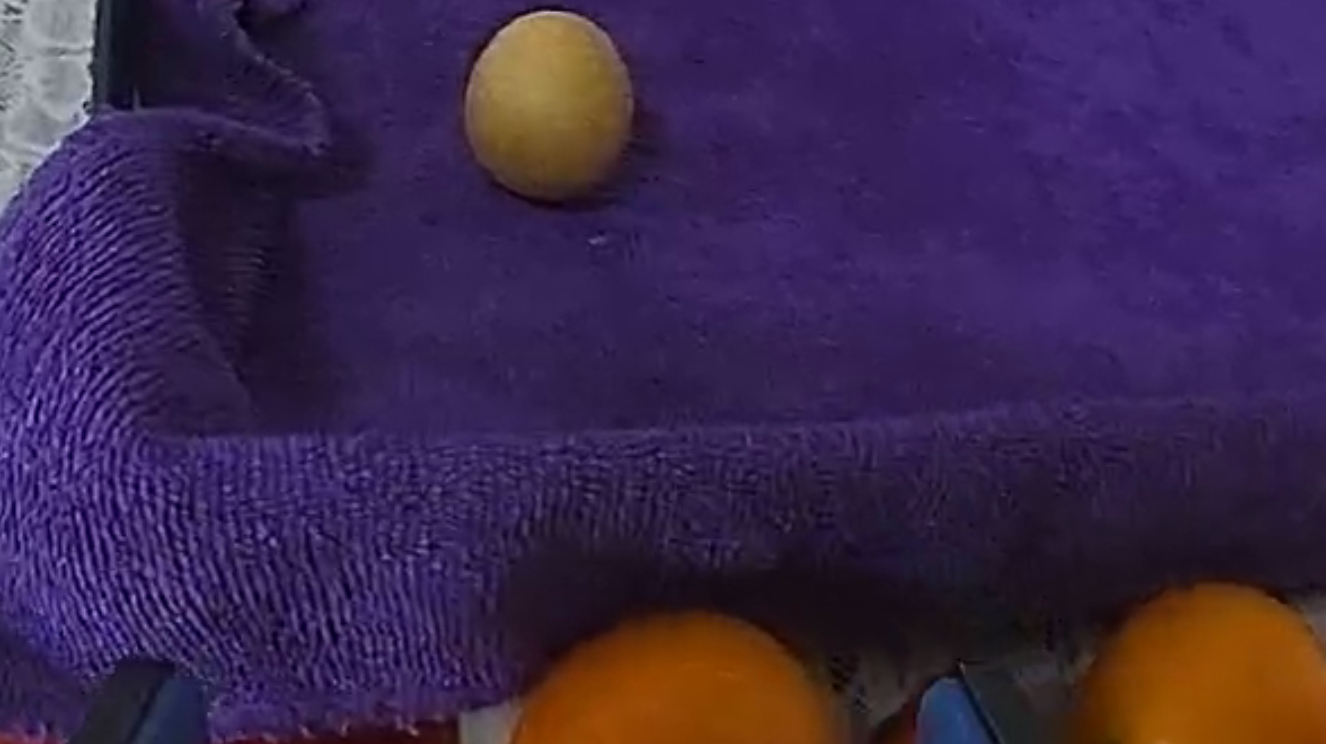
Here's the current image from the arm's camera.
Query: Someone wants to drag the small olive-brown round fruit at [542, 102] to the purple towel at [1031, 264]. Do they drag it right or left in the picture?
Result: right
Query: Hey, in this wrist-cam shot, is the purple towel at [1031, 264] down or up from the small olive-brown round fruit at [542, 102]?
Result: down
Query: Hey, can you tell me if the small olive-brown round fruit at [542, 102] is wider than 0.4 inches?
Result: yes
